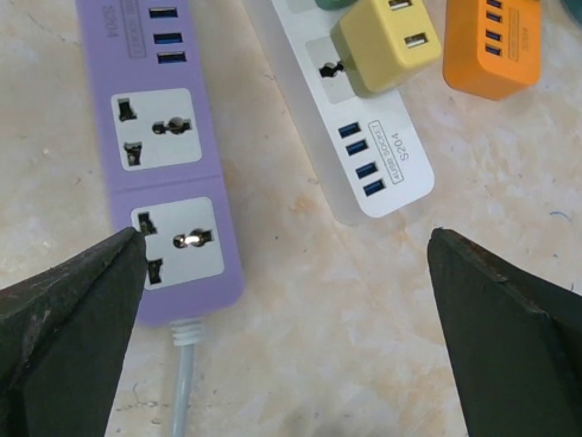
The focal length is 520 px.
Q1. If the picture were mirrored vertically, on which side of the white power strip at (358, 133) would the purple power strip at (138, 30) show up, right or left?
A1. Left.

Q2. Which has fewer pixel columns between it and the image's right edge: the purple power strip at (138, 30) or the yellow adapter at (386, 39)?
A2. The yellow adapter.

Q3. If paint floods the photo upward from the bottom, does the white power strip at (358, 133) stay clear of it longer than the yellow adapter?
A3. No.

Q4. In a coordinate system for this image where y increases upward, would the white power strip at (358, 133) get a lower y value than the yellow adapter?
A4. Yes.

